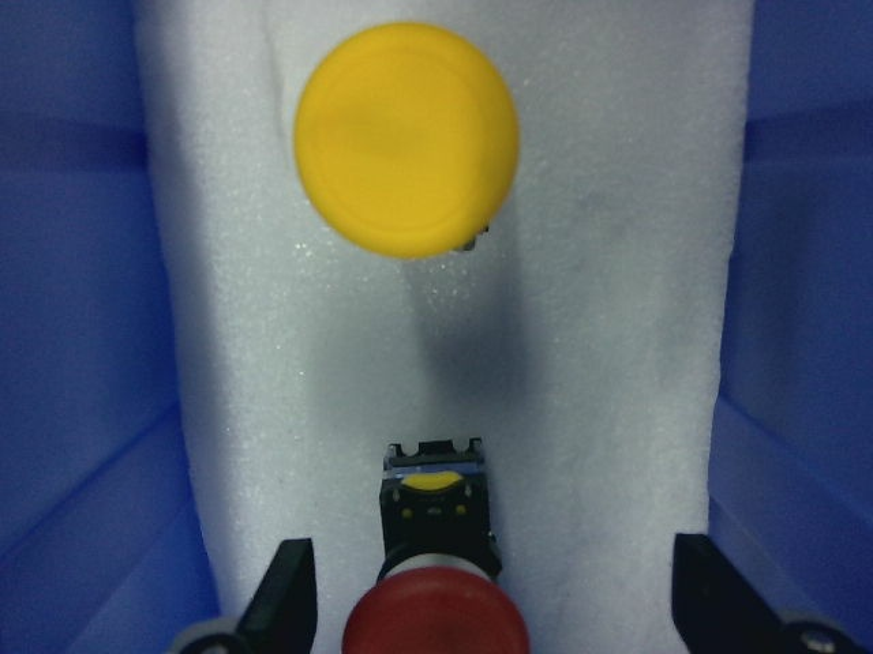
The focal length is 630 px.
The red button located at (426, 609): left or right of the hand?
left
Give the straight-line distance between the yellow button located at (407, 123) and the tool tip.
4.3 inches
